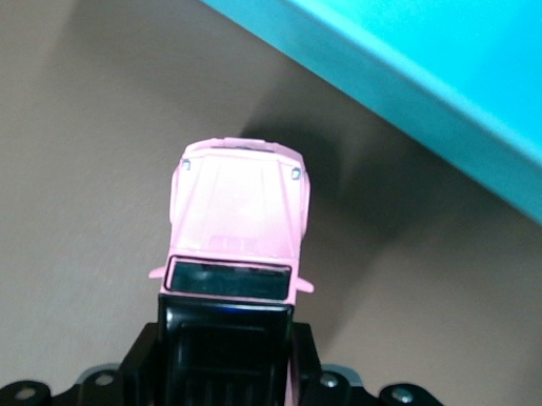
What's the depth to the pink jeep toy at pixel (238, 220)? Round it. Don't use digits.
fourteen centimetres
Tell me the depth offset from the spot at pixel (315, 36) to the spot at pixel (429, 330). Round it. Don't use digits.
eight centimetres
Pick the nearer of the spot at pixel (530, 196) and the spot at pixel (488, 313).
the spot at pixel (530, 196)
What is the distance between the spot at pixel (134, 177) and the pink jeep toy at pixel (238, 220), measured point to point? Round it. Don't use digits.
nine centimetres
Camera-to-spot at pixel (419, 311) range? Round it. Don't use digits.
twenty-one centimetres
